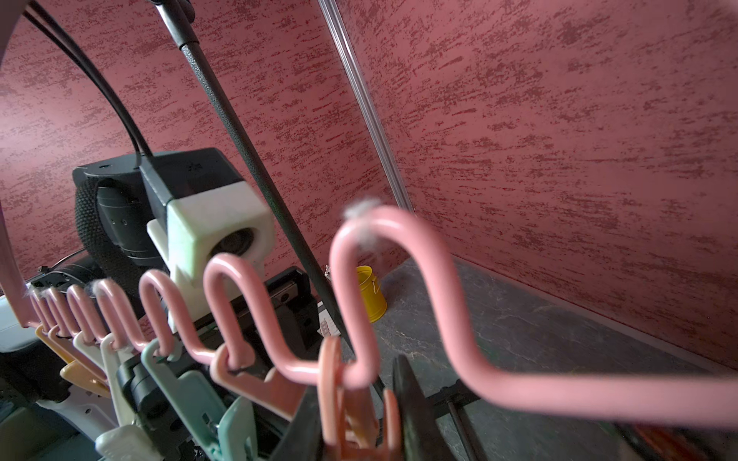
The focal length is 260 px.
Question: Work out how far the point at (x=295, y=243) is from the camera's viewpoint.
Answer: About 0.309 metres

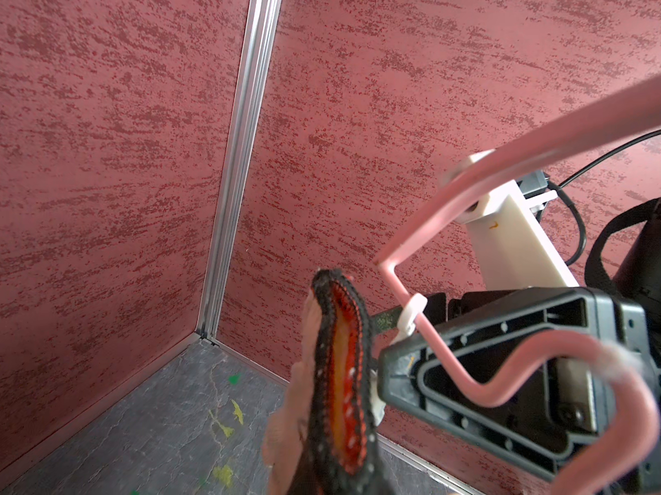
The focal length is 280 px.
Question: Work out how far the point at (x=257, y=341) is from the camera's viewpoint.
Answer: About 0.651 metres

